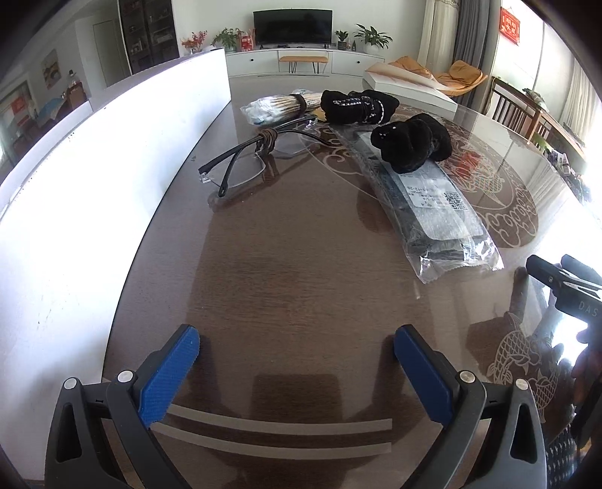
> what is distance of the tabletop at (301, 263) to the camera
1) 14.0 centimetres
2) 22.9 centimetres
1
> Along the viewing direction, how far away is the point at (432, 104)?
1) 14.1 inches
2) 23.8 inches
1
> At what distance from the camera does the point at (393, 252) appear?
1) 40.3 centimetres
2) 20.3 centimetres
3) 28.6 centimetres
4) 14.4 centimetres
4
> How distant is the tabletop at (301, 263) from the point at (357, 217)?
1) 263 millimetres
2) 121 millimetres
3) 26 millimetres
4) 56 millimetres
4
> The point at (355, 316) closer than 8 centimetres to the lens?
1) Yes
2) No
2
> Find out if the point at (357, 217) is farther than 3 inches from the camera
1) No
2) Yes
2
